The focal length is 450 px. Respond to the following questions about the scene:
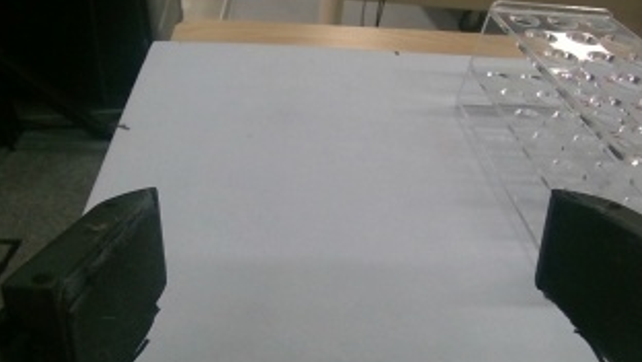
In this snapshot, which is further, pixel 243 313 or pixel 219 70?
pixel 219 70

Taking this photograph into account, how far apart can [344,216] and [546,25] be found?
0.546 feet

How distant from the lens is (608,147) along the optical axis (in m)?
0.182

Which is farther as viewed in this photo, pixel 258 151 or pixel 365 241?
pixel 258 151

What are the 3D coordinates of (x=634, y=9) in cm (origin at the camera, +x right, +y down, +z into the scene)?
(106.5, -58.2, 157.8)

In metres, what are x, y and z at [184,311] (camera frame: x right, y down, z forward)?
(-0.056, 0.053, 0.178)

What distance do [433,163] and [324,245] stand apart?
0.325 ft

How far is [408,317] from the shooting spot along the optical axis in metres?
0.188

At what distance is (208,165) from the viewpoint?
250 millimetres

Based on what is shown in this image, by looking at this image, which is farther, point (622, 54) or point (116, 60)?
point (116, 60)

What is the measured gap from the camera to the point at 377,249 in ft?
0.707

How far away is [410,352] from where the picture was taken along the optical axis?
0.175 m

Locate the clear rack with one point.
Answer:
(589,44)

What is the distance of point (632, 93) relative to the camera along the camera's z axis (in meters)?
0.216

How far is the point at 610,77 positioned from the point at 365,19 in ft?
4.744

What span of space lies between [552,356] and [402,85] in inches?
8.76

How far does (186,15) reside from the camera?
2.155 m

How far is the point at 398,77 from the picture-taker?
358 mm
